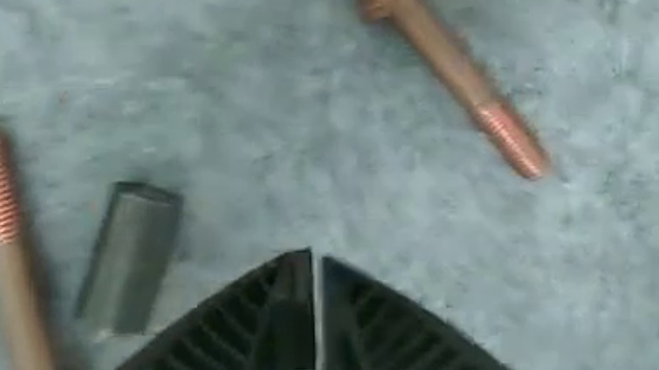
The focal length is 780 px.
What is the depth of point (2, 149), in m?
0.19
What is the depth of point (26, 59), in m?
0.19
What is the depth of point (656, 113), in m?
0.23
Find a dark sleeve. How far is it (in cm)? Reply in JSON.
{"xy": [134, 255], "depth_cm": 18.6}
